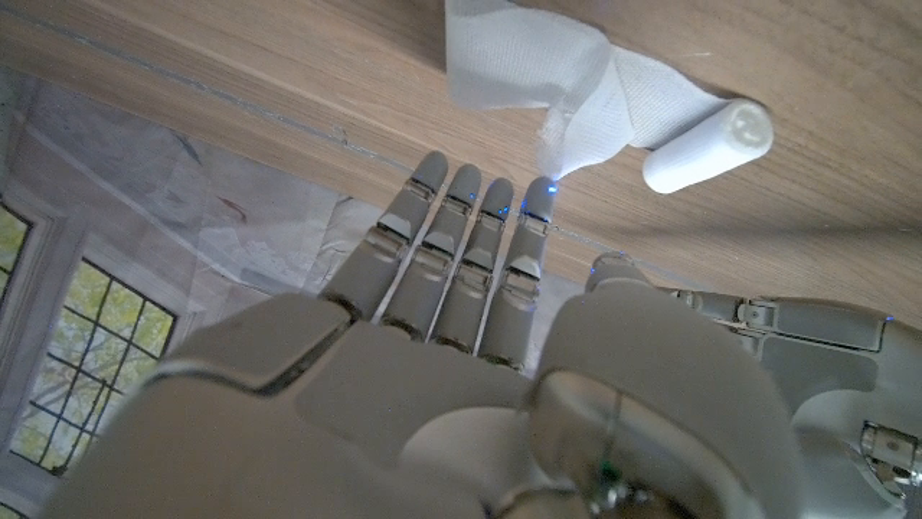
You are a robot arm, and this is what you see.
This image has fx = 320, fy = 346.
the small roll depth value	14.7 centimeters
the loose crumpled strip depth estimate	15.7 centimeters
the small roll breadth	2.3 centimeters
